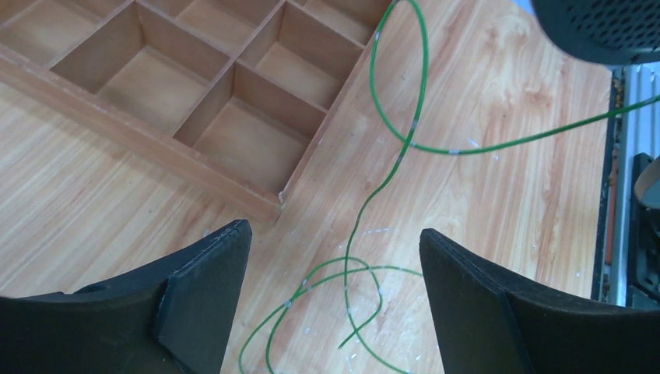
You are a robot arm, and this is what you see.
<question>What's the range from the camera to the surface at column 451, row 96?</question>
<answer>38.6 centimetres, roughly.</answer>
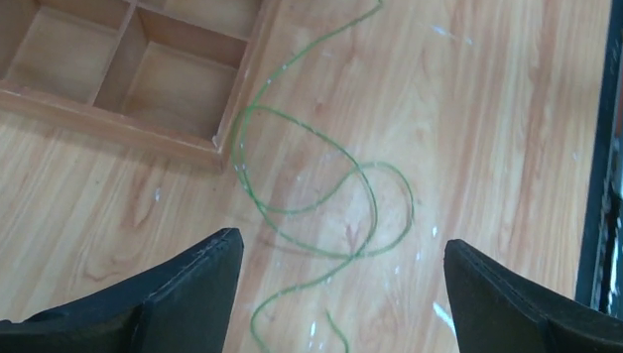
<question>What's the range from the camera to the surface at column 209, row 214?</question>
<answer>32.7 centimetres, roughly.</answer>
